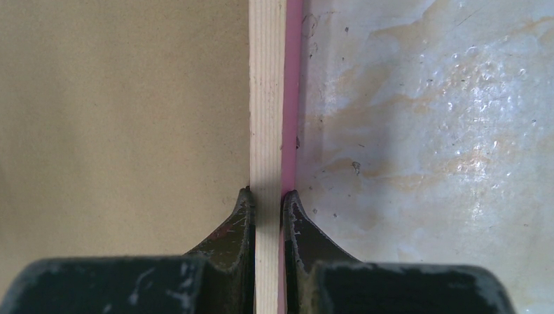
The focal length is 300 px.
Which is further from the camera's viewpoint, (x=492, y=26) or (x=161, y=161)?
(x=161, y=161)

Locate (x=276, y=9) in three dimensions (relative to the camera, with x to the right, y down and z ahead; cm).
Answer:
(0.0, -5.6, 11.4)

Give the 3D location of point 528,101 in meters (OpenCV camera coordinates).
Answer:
(0.091, -0.020, 0.106)

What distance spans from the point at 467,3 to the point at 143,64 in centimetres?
15.1

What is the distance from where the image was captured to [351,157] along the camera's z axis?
13.7 cm

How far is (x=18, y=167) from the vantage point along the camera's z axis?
0.224m

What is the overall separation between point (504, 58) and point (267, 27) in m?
0.087

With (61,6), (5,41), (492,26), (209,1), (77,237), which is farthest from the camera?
(77,237)

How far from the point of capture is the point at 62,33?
179 millimetres

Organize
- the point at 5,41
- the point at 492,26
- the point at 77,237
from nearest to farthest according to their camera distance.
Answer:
the point at 492,26 → the point at 5,41 → the point at 77,237

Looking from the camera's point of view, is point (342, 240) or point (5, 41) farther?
point (5, 41)

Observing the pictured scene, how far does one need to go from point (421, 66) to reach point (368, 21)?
0.089ft

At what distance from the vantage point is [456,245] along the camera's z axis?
0.431 ft

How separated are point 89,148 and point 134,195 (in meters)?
0.042

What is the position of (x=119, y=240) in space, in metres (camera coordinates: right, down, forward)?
(-0.109, 0.057, 0.210)

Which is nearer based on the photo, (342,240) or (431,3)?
(431,3)

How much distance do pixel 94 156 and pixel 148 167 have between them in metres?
0.041

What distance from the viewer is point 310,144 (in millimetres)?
142

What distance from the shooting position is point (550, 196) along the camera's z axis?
4.43 inches

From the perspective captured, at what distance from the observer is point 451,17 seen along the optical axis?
0.352 feet

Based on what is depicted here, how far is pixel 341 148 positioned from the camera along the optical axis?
0.138 meters

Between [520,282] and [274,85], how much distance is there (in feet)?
0.437

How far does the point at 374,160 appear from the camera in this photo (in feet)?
0.438
